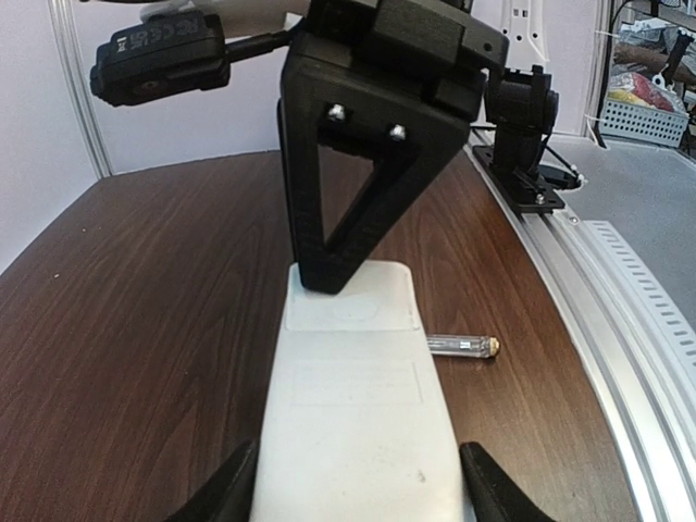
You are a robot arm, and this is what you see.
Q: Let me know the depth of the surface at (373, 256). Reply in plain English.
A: I'd say 33.3cm.
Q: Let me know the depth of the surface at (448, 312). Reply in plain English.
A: I'd say 27.2cm.
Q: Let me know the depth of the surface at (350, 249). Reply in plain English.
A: I'd say 13.0cm.
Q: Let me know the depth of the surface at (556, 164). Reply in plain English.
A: I'd say 47.8cm.
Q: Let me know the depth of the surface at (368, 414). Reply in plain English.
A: I'd say 9.4cm.
